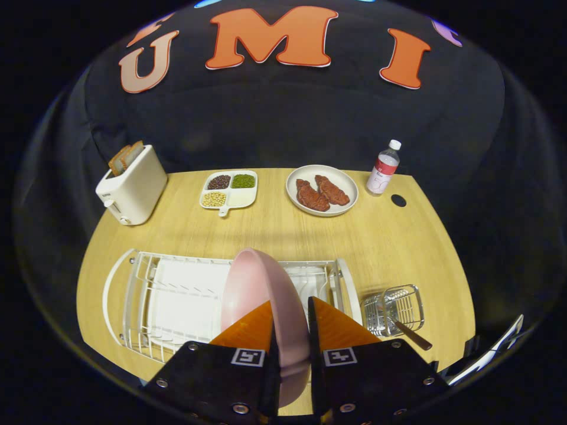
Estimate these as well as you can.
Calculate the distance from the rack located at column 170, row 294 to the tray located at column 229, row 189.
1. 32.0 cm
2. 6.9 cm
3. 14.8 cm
1. 32.0 cm
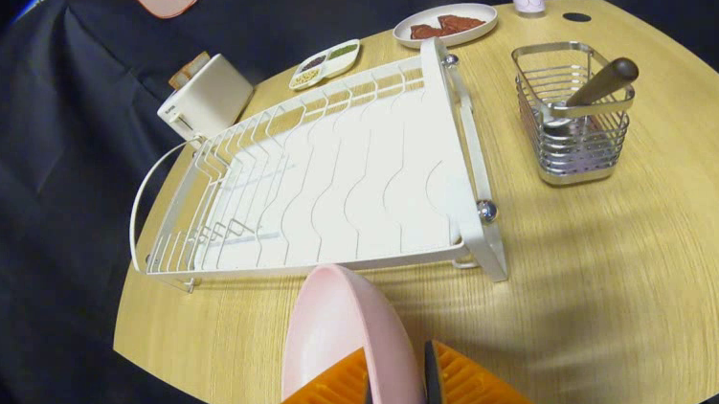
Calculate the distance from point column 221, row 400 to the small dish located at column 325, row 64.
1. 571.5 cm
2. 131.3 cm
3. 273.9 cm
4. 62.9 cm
4. 62.9 cm
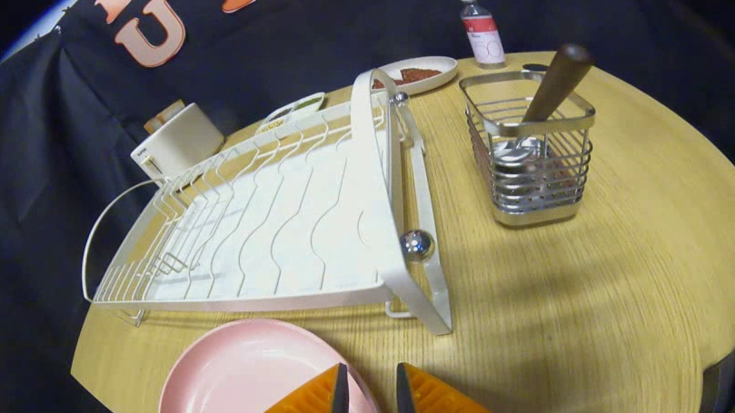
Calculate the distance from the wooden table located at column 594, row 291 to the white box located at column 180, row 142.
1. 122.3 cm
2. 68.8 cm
2. 68.8 cm
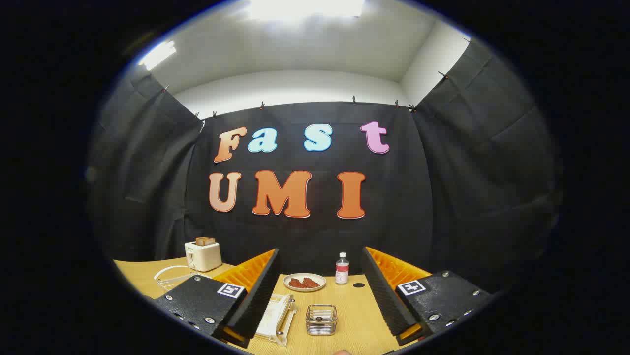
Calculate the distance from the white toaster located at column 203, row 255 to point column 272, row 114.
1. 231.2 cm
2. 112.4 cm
2. 112.4 cm
